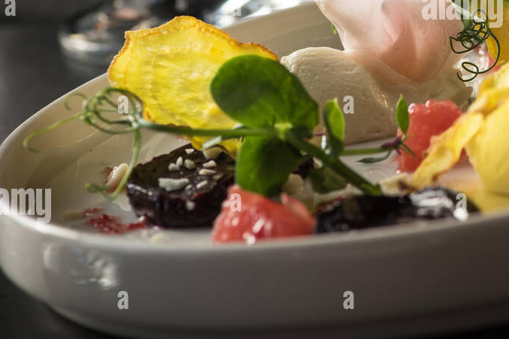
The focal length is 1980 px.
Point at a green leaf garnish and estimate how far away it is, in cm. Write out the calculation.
Pixel: (263, 94)
Endpoints: (215, 74), (318, 115)
Span in pixels = sqrt((318 - 215)^2 + (115 - 74)^2) = 111 px
Physical span ≈ 2.2 cm
Distance from the camera = focal length * physical span / span in pixels = 1980 * 2.2 / 111 = 39.2 cm
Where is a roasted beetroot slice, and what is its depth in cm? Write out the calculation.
Pixel: (391, 211)
Endpoints: (316, 219), (473, 203)
Span in pixels = sqrt((473 - 316)^2 + (219 - 203)^2) = 158 px
Physical span ≈ 2.9 cm
Distance from the camera = focal length * physical span / span in pixels = 1980 * 2.9 / 158 = 36.3 cm
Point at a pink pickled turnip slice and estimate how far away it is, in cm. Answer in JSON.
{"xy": [393, 17], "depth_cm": 43.2}
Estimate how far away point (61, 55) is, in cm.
58.5
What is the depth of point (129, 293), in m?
0.36
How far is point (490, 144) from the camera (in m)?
0.38
